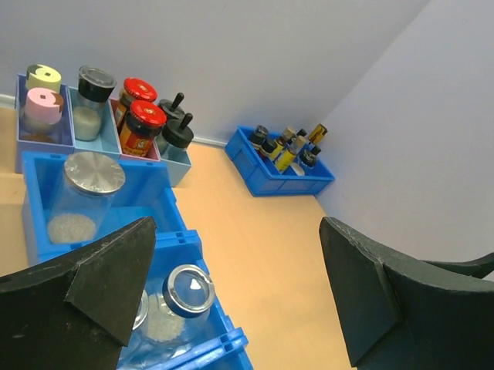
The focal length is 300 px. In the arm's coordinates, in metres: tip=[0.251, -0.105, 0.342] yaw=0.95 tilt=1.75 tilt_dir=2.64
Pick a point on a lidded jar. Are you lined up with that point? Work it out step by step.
Lidded jar: pixel (93, 181)
Spot straight below the gripper: below the image
Offset right in the image ≈ -0.091 m
Offset up in the image ≈ 0.171 m
Image right, in the arm's axes = (cos(yaw), sin(yaw)) = (cos(0.95), sin(0.95)) = (0.582, 0.813)
Image up, in the arm's axes = (-sin(yaw), cos(yaw)) = (-0.813, 0.582)
Move = offset right × image right + offset up × image up = -0.091 × (0.582, 0.813) + 0.171 × (-0.813, 0.582) = (-0.192, 0.026) m
New position = tip + move = (0.251, -0.105) + (-0.192, 0.026) = (0.059, -0.079) m
Distance to move = √((-0.192)² + 0.026²) = 0.194 m
Lined up (within 0.02 m)? 0.194 ≥ 0.02, so no
